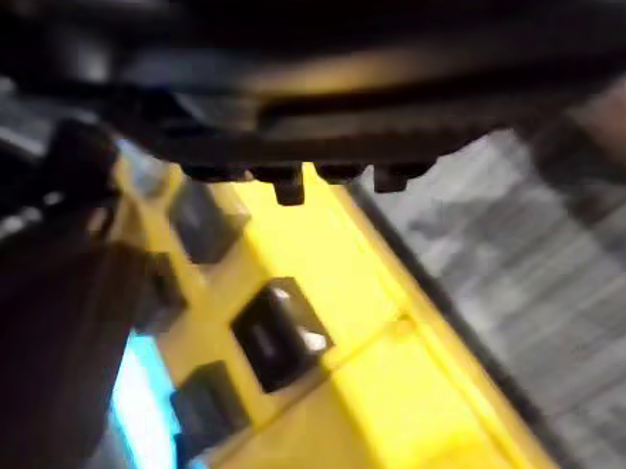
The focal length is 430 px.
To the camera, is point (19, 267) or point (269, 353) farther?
point (269, 353)

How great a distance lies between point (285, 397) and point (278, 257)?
19.4 centimetres

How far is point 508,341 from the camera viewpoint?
0.62 meters

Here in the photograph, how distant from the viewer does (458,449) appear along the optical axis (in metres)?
0.45

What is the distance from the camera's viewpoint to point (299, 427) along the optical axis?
0.56 meters

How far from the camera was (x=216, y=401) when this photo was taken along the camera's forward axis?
66.2cm

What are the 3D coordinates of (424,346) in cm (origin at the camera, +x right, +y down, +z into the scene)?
(12.1, 12.2, 46.8)

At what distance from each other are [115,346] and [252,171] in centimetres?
5.0

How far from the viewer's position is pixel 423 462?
466mm

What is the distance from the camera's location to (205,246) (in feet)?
2.18

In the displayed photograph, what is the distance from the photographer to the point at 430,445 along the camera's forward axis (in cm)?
46.3

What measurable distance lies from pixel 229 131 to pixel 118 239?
2.3cm

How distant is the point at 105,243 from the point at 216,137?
0.076 feet

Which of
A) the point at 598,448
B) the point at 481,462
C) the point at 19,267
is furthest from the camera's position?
the point at 598,448

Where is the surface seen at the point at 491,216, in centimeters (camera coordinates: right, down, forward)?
(25.4, -2.3, 63.8)

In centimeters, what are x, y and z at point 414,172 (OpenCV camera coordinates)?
(2.2, -1.3, 9.6)

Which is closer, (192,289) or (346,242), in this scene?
(346,242)

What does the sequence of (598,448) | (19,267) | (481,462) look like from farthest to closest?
(598,448)
(481,462)
(19,267)

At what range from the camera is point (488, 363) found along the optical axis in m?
0.63

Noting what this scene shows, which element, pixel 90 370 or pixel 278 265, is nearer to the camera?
pixel 90 370

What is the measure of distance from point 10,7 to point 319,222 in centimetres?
50.3

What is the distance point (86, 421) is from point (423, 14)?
70 mm

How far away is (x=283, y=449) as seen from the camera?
582 millimetres
